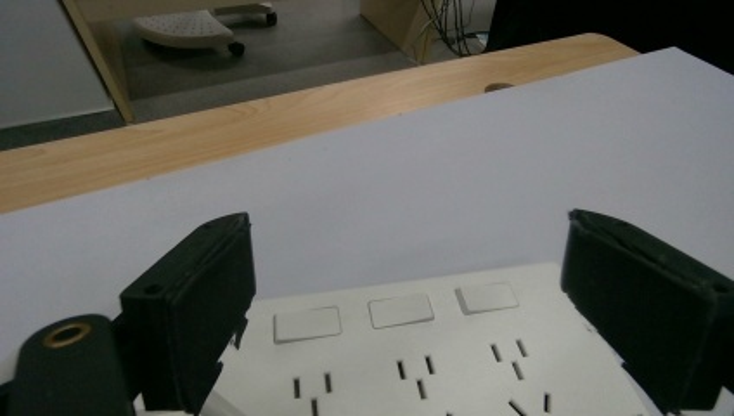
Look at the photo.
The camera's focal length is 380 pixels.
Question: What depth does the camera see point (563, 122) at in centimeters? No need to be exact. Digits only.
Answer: 34

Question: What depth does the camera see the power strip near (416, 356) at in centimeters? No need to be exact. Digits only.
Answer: 16

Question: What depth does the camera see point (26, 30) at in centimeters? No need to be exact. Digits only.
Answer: 98

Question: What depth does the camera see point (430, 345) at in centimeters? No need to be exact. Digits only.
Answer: 17

